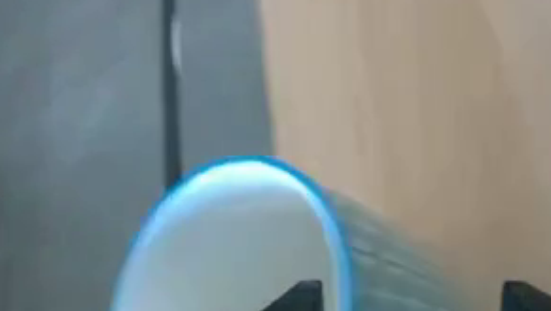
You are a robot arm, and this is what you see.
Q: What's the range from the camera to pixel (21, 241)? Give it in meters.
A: 2.31 m
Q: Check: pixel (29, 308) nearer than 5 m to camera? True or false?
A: true
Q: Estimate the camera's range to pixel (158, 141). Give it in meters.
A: 1.98 m
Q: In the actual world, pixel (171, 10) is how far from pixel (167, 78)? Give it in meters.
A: 0.25 m
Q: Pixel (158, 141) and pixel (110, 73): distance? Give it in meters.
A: 0.41 m
